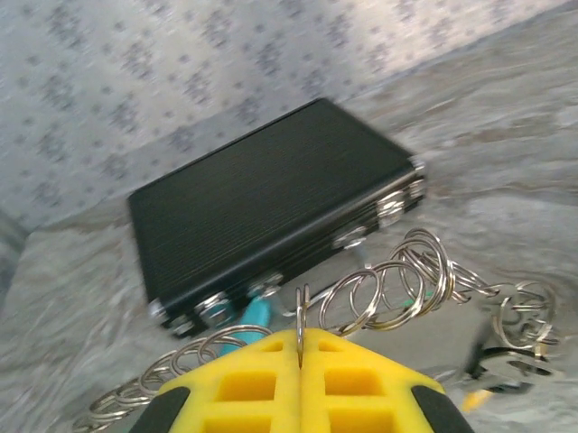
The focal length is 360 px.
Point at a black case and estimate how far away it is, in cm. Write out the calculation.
Location: (257, 211)
Edge pixels: (143, 275), (399, 146)
Size in the image = sqrt((399 - 143)**2 + (275 - 146)**2) = 287 px
Real size ~ 28.7 cm
Distance from the camera = focal length * real size / size in the image = 360 * 28.7 / 287 = 36.0 cm
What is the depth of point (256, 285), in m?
0.334
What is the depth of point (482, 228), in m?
0.350
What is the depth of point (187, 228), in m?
0.370
